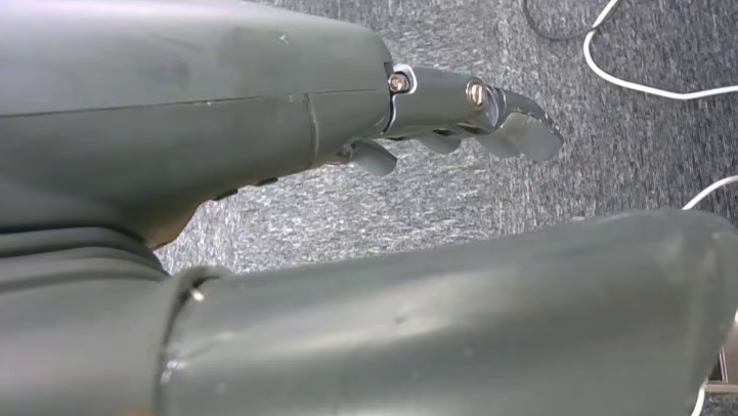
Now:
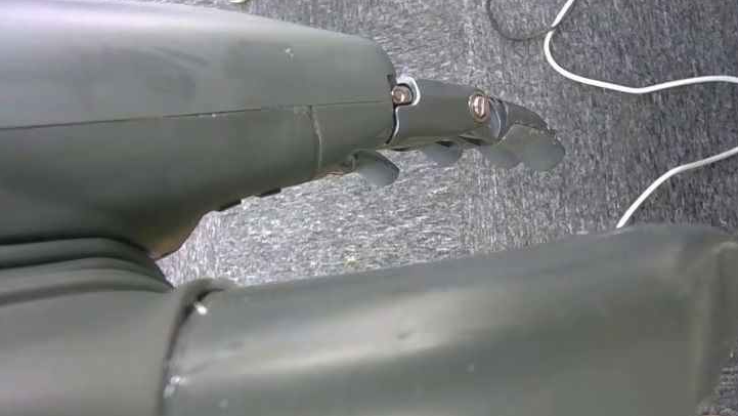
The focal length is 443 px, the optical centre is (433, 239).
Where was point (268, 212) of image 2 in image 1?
[289, 209]
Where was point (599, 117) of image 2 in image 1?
[640, 123]
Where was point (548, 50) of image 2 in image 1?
[587, 51]
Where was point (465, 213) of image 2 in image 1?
[495, 218]
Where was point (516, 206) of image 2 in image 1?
[549, 213]
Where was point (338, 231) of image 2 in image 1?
[361, 231]
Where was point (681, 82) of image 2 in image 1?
[729, 89]
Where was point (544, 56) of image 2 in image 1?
[582, 58]
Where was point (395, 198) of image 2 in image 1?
[422, 199]
